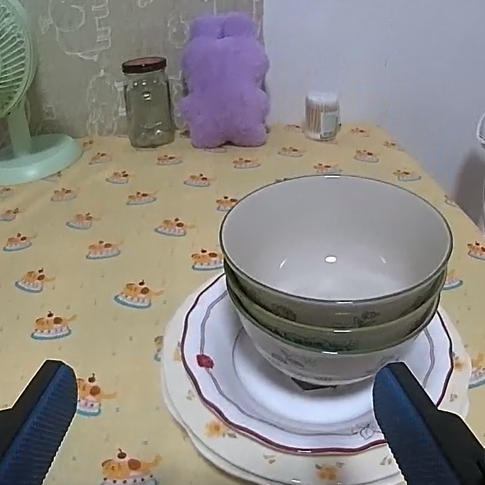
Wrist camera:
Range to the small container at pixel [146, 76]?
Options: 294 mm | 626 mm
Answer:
626 mm
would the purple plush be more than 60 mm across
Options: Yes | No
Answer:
Yes
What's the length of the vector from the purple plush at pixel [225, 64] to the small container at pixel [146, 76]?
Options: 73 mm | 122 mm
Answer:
122 mm
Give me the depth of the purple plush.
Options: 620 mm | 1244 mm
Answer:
620 mm
